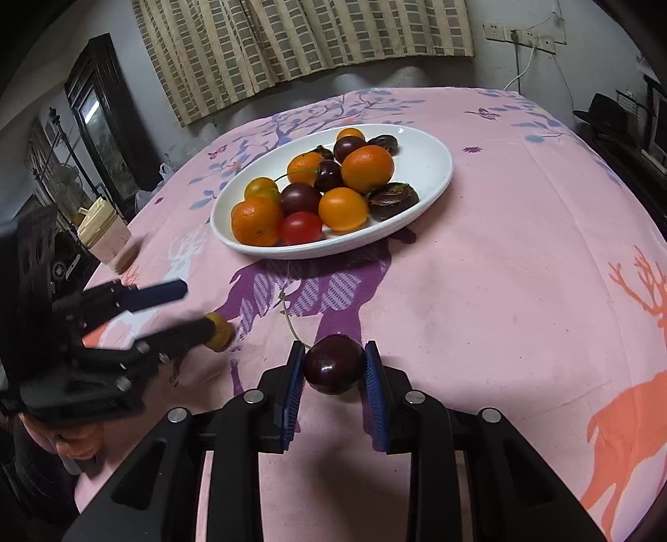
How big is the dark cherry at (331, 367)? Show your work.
True size ≈ 3.0 cm
Endpoints: (312, 387), (357, 342)
Apparent size = √((357 - 312)² + (387 - 342)²) = 64 px
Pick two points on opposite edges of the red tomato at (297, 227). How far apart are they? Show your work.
True size ≈ 3.2 cm
Endpoints: (280, 229), (321, 225)
Apparent size = √((321 - 280)² + (229 - 225)²) = 41 px
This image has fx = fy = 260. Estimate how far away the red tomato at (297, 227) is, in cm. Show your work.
Depth = focal length · true size / apparent size = 260 · 3.2 / 41 = 20.3 cm
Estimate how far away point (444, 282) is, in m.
0.159
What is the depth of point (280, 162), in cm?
32.2
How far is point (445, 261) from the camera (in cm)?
17.0
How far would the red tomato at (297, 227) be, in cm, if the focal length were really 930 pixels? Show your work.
Depth = focal length · true size / apparent size = 930 · 3.2 / 41 = 72.6 cm
